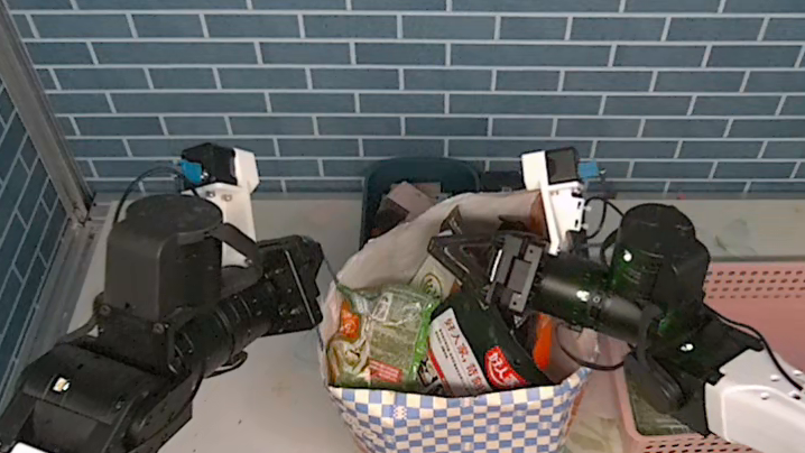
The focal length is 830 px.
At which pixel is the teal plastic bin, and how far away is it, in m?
(416, 168), 1.209 m
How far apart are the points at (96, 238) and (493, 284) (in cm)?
75.7
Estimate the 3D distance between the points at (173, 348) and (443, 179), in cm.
76.9
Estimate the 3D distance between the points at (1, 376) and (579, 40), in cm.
87.1
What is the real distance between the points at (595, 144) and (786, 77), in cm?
26.8
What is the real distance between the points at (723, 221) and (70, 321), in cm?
93.2
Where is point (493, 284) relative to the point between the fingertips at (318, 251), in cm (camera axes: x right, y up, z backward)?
14.6, -2.7, 1.3
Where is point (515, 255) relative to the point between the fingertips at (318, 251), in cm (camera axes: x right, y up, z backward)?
16.3, -0.3, 1.9
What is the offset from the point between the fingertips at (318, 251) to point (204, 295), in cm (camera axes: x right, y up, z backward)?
-4.3, -3.1, 18.7
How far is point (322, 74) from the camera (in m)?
1.11
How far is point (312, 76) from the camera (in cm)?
111.4
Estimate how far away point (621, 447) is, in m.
0.98
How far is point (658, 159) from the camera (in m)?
1.23
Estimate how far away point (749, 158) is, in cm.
122.7
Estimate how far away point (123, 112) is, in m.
1.16
